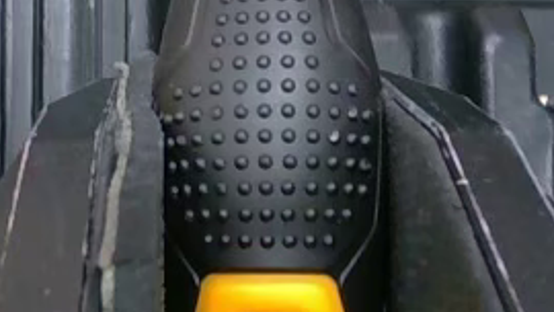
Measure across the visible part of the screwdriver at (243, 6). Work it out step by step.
Real size ≈ 2.0 cm
Opposite edges: (169, 10), (359, 0)
Apparent size = sqrt((359 - 169)^2 + (10 - 0)^2) = 190 px
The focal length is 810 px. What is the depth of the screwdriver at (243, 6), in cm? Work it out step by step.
Distance from the camera = focal length * real size / apparent size = 810 * 2.0 / 190 = 8.5 cm
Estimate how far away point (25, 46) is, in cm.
11.0
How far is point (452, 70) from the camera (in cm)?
12.5
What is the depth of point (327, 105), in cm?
7.8
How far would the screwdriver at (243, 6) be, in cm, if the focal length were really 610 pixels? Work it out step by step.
Distance from the camera = focal length * real size / apparent size = 610 * 2.0 / 190 = 6.4 cm
